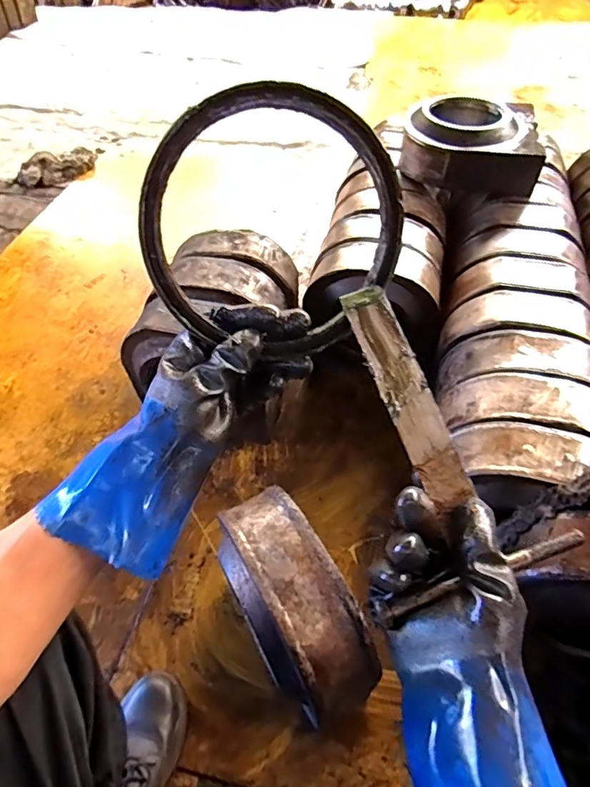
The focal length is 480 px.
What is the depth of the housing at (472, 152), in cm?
116.0
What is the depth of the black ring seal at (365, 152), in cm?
36.7
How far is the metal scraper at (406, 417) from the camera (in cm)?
36.8
